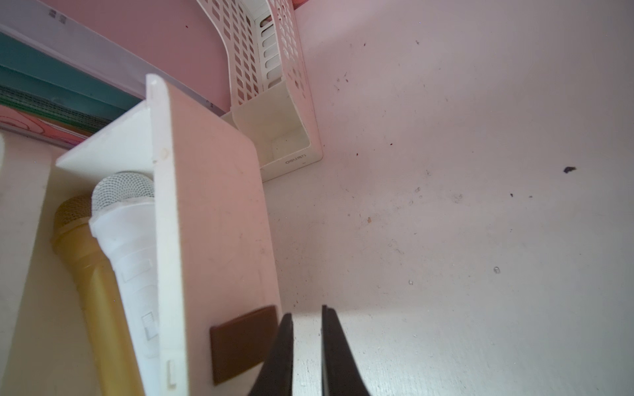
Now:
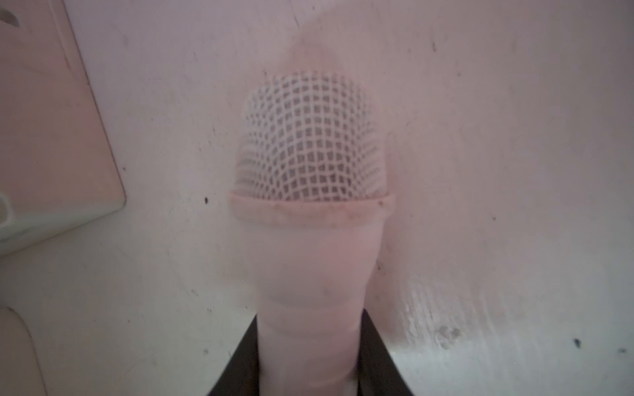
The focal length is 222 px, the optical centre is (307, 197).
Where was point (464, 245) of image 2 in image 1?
[463, 162]
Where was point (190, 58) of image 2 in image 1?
[358, 110]
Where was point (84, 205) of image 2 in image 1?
[318, 154]
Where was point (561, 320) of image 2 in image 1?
[505, 186]
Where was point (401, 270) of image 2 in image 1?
[438, 174]
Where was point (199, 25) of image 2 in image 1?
[363, 100]
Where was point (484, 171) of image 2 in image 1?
[469, 137]
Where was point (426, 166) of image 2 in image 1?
[447, 137]
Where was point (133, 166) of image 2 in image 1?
[330, 146]
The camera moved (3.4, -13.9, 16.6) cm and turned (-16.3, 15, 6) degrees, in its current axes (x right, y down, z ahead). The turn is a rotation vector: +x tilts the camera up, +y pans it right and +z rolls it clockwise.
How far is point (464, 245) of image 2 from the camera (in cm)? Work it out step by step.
In image 1: (463, 162)
Lens distortion: small
Without the rotation = (463, 162) rotated by (16.3, -15, -6) degrees = (391, 89)
Disparity in y = 89 - 245 = -156 px
Pixels from centre = 89 - 197 = -108 px
Depth = (focal length × move down - pixels from centre × move ahead) / disparity = (222 × (-13.9) - (-108) × 16.6) / (-156) = (-3085.8 - (-1792.8)) / (-156) = -1293 / (-156) = 8.3 cm
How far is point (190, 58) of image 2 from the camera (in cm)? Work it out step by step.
In image 1: (358, 110)
Lens distortion: small, but non-square pixels can throw off triangulation
Depth by eye ≈ 10.5 cm
